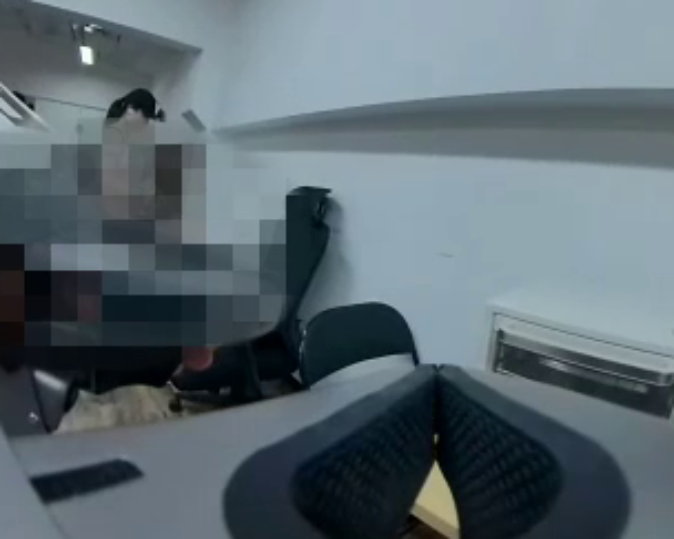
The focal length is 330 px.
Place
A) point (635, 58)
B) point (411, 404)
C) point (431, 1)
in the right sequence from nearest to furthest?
point (411, 404) < point (635, 58) < point (431, 1)

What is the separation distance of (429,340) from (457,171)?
24.40 inches

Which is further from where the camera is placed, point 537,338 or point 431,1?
point 431,1

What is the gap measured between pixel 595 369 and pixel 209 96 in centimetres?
313.6

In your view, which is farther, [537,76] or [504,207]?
[504,207]

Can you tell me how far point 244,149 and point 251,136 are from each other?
133 mm

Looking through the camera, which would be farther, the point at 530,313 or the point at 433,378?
the point at 530,313

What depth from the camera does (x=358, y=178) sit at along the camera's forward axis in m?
1.455

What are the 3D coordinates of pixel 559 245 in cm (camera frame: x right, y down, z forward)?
(61.3, -5.0, 79.6)

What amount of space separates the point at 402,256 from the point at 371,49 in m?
0.832

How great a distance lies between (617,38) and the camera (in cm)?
47.0

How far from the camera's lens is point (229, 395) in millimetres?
1591

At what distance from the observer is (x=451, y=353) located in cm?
113.2

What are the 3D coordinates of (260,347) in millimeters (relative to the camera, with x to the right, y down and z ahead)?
(-327, 328, 1486)

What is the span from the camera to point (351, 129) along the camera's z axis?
1476 millimetres

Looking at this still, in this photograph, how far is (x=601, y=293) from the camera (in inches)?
28.07

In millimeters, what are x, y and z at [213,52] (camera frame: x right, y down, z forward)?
(-1162, -1780, 2570)

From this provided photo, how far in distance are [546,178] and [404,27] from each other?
2.503 ft

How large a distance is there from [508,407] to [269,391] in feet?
6.467

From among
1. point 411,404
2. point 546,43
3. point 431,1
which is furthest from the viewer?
point 431,1

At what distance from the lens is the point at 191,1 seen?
2.314m

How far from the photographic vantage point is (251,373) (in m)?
1.315

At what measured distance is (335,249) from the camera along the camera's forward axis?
5.243ft
